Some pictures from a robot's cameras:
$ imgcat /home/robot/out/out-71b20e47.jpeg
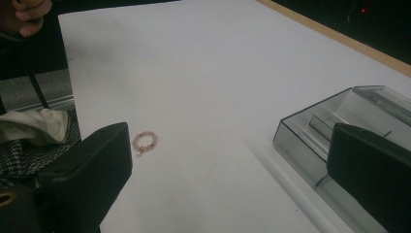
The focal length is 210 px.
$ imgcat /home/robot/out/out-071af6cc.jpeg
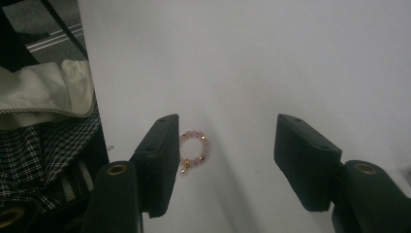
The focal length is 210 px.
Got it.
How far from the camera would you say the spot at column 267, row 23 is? About 20.2 centimeters
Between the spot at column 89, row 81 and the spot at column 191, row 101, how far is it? About 18.8 centimeters
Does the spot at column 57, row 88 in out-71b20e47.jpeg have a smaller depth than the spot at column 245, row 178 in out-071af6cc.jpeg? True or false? False
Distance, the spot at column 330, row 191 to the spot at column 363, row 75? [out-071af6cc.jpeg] About 15.0 centimeters
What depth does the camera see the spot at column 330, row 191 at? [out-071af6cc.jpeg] About 7.0 centimeters
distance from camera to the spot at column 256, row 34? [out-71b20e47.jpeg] About 45.5 centimeters
